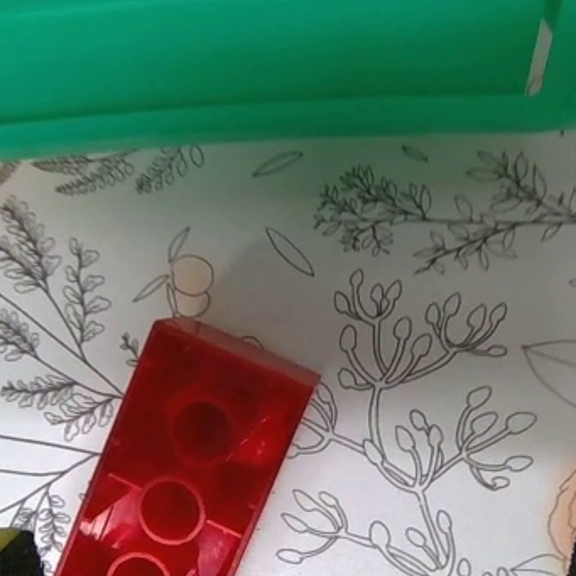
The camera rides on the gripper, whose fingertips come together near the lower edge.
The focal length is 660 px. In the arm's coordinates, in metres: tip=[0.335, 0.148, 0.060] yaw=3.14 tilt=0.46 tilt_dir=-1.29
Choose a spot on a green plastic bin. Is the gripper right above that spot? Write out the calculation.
Green plastic bin: pixel (367, 16)
Going straight down, the gripper lands at: (335, 472)
Error right in the picture ≈ 0.010 m
Error up in the picture ≈ 0.077 m
Picture right, in the arm's axes = (cos(yaw), sin(yaw)) = (cos(3.14), sin(3.14)) = (-1.000, 0.002)
Picture up, in the arm's axes = (-sin(yaw), cos(yaw)) = (-0.002, -1.000)
Move = error right · picture right + error up · picture up = 0.010 · (-1.000, 0.002) + 0.077 · (-0.002, -1.000) = (-0.010, -0.077) m
Goal = tip + move = (0.335, 0.148) + (-0.010, -0.077) = (0.325, 0.071) m
Distance to move = √((-0.010)² + (-0.077)²) = 0.078 m
Lined up (within 0.02 m)? 0.078 ≥ 0.02, so no
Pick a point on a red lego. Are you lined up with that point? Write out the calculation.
Red lego: pixel (213, 406)
Going straight down, the gripper lands at: (335, 472)
Error right in the picture ≈ -0.021 m
Error up in the picture ≈ 0.017 m
Picture right, in the arm's axes = (cos(yaw), sin(yaw)) = (cos(3.14), sin(3.14)) = (-1.000, 0.002)
Picture up, in the arm's axes = (-sin(yaw), cos(yaw)) = (-0.002, -1.000)
Move = error right · picture right + error up · picture up = -0.021 · (-1.000, 0.002) + 0.017 · (-0.002, -1.000) = (0.021, -0.017) m
Goal = tip + move = (0.335, 0.148) + (0.021, -0.017) = (0.356, 0.131) m
Distance to move = √(0.021² + (-0.017)²) = 0.027 m
Lined up (within 0.02 m)? 0.027 ≥ 0.02, so no
